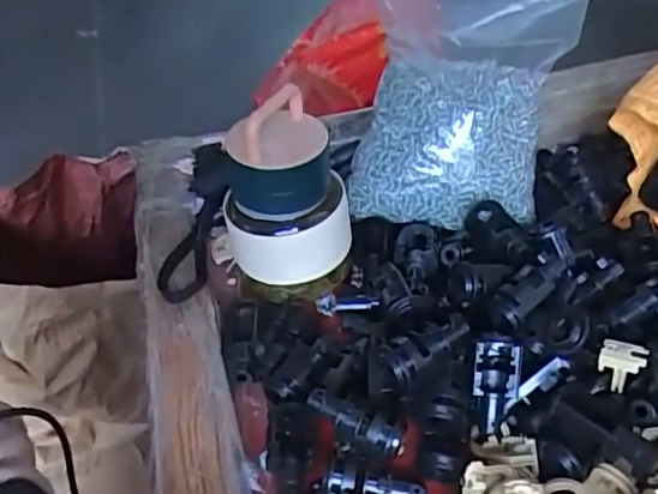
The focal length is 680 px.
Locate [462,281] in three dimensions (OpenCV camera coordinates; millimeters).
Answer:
(79, 20, 401)

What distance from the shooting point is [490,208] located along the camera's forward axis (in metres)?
0.448

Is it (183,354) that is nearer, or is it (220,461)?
(220,461)

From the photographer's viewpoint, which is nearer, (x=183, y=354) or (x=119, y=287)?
(x=183, y=354)

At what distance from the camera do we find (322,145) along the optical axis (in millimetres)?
397

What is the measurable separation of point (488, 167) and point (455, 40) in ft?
0.387

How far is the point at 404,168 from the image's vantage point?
0.460 m

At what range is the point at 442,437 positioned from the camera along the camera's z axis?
1.214 ft

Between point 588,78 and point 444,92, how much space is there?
0.596 feet

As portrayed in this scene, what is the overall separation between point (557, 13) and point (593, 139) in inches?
4.13

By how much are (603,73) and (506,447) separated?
0.348m

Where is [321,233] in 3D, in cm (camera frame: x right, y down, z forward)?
(-0.5, -0.9, 42.0)

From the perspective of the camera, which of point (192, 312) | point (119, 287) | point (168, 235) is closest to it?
point (192, 312)

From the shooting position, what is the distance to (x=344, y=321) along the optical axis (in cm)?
42.6

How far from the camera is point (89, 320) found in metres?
0.733

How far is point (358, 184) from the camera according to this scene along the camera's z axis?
47.9 cm

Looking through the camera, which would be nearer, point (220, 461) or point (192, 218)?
point (220, 461)

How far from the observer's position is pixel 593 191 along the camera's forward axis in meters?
0.495

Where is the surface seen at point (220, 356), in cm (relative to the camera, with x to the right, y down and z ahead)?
(-6.6, 6.7, 41.5)

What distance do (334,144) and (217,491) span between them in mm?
282

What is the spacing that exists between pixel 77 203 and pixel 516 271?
0.699 meters

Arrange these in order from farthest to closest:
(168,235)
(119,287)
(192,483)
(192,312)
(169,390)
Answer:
(119,287), (168,235), (192,312), (169,390), (192,483)

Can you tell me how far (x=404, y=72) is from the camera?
1.584ft
